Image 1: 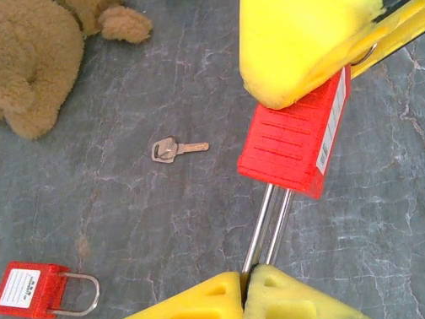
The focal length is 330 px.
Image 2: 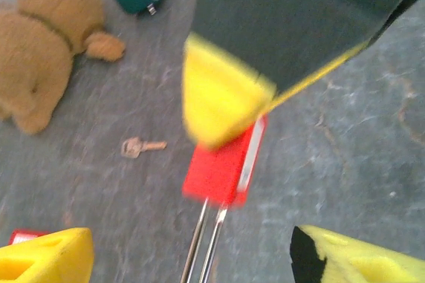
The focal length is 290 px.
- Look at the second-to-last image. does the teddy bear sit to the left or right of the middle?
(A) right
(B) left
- (B) left
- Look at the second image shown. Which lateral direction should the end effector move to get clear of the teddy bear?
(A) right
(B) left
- (A) right
